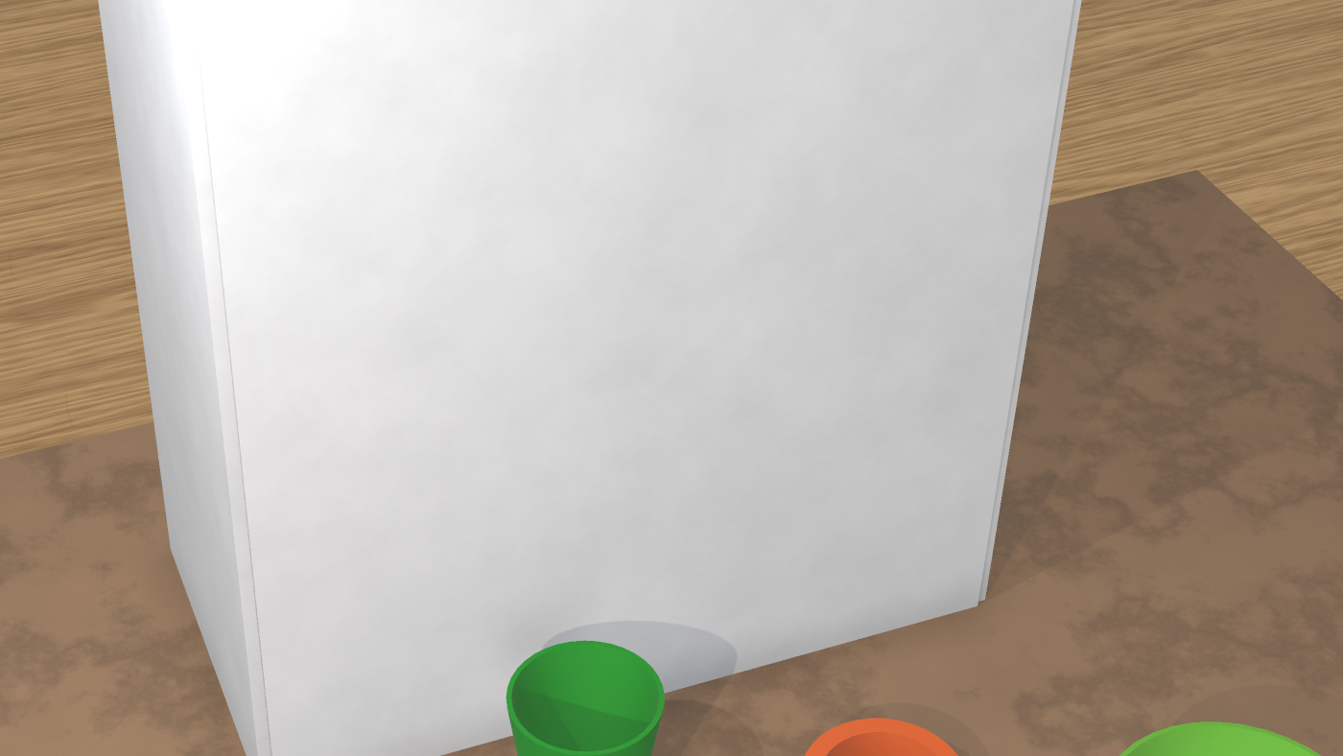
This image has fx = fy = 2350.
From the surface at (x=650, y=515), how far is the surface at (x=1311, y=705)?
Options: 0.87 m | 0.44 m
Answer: 0.44 m
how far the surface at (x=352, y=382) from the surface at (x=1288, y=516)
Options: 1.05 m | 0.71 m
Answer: 0.71 m
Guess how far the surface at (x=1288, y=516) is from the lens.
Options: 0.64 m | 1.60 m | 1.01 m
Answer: 1.60 m
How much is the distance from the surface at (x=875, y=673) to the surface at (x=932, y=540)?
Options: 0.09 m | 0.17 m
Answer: 0.09 m
